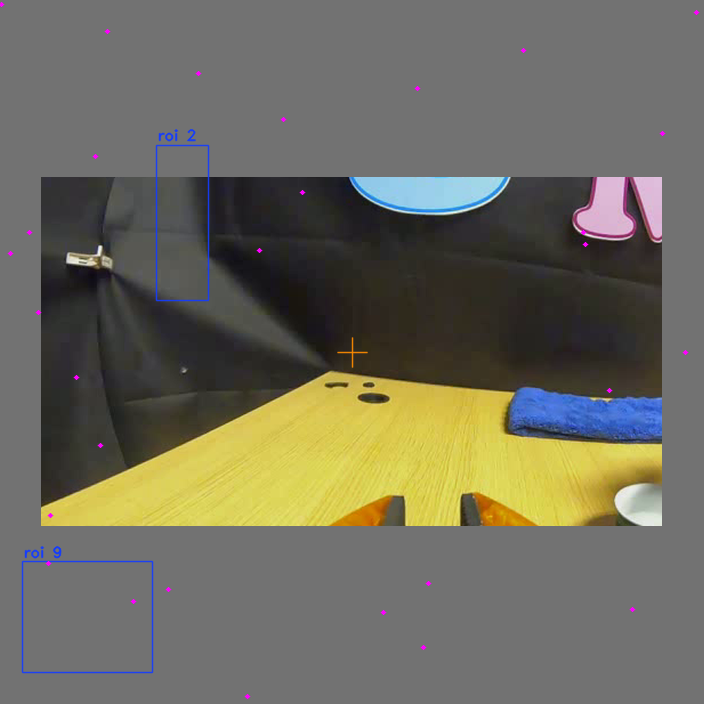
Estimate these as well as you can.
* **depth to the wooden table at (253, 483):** 33.0 cm
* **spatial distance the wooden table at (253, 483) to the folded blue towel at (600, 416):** 51.4 cm
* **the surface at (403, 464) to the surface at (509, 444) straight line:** 16.9 cm
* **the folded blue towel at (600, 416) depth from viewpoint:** 48.5 cm
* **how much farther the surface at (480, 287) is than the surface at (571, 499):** 32.6 cm
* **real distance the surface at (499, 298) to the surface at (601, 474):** 40.1 cm
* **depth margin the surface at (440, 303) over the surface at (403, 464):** 25.8 cm
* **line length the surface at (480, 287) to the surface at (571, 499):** 44.9 cm
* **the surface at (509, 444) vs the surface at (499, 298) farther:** The surface at (499, 298)
